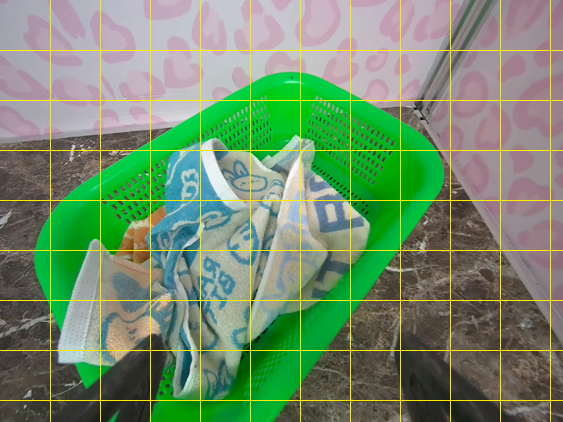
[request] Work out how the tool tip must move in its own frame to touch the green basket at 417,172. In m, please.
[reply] 0.149 to the right, 0.010 up, 0.177 forward
